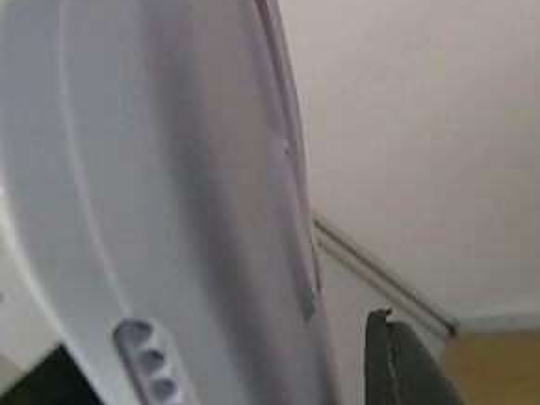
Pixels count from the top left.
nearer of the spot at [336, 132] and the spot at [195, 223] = spot at [195, 223]
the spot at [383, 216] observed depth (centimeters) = 91.1
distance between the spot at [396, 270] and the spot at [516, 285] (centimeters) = 20.7
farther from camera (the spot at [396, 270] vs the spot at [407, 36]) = spot at [396, 270]
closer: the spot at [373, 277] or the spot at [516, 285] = spot at [516, 285]
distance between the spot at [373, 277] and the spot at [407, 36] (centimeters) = 50.3
